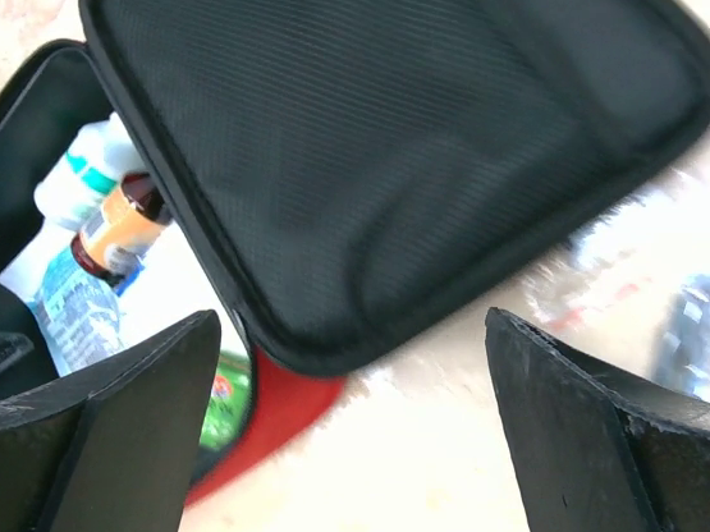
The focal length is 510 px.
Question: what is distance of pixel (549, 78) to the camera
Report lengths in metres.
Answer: 0.207

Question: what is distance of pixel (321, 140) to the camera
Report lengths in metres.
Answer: 0.207

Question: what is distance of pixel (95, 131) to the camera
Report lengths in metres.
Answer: 0.319

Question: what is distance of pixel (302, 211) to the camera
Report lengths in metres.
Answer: 0.203

